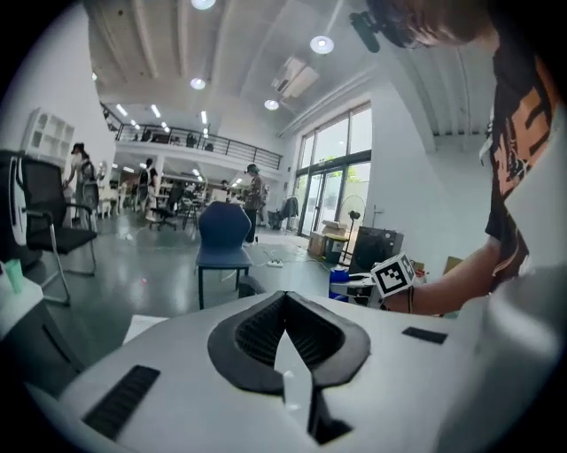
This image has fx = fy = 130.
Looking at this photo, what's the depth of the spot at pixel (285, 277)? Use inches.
Roughly 65.8 in from the viewpoint.

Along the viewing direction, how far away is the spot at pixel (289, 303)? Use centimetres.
Roughly 9.6 cm.

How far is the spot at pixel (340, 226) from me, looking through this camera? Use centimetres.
Maybe 285.2 cm.

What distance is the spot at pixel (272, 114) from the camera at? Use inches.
I'd estimate 183.4 in.

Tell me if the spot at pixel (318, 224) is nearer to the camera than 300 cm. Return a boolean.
false

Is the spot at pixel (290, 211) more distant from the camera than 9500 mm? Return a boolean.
false

